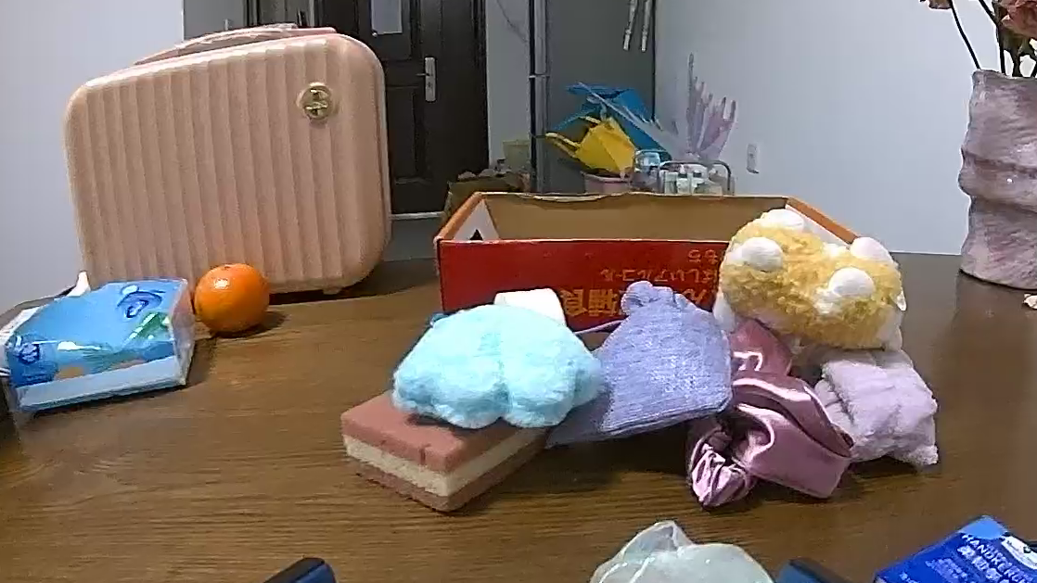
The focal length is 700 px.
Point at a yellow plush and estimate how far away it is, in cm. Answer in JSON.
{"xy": [822, 290], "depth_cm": 33.5}
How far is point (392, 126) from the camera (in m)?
4.50
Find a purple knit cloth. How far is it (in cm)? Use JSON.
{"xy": [667, 365], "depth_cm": 32.2}
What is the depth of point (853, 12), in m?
1.26
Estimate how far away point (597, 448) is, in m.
0.36
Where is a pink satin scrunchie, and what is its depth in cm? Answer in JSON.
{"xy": [775, 432], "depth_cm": 29.7}
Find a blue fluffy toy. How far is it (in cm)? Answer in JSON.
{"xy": [481, 365], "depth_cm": 30.2}
